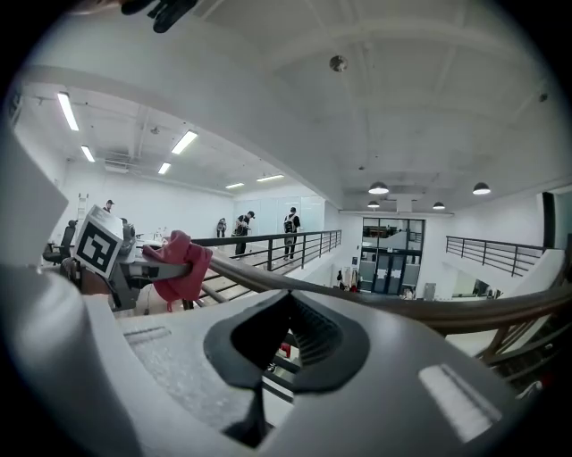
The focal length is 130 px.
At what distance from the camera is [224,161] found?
484.6 centimetres

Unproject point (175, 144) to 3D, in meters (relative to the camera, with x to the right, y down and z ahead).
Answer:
(-3.732, -2.614, 3.168)

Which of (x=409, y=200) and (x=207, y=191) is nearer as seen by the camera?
(x=409, y=200)

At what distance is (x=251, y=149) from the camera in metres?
1.59

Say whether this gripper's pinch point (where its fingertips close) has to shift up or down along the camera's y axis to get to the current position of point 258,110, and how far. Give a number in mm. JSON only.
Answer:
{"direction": "up", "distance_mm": 1552}

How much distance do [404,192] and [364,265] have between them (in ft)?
14.53

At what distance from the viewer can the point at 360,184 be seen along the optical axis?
19.694ft

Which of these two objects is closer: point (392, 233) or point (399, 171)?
point (399, 171)

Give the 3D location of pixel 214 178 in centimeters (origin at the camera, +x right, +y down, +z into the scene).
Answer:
(-388.0, -238.9, 612.4)

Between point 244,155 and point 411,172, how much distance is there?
6402 millimetres

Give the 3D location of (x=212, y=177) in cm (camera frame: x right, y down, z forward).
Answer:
(-395.2, -239.5, 598.2)

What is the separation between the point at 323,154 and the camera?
358.1cm

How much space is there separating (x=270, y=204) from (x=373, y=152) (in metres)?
4.57

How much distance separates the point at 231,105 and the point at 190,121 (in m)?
0.46

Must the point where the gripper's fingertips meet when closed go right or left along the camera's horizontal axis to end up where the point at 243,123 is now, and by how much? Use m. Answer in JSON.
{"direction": "left", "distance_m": 0.534}

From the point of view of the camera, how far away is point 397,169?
414.4cm

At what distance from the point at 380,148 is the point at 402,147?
2.255ft

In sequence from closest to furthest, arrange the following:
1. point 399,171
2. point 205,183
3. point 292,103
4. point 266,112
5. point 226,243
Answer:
1. point 226,243
2. point 266,112
3. point 292,103
4. point 399,171
5. point 205,183

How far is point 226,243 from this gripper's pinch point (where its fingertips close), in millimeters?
1434

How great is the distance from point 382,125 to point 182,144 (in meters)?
4.51

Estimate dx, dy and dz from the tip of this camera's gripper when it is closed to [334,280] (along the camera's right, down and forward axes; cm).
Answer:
(256.2, 324.0, 729.9)

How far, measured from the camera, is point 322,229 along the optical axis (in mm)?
4867

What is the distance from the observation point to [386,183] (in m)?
5.42

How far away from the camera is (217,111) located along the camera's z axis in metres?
0.98

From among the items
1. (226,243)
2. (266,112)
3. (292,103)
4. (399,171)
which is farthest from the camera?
(399,171)

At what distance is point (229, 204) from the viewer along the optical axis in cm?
731.9

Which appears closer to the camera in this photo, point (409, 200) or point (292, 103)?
point (292, 103)
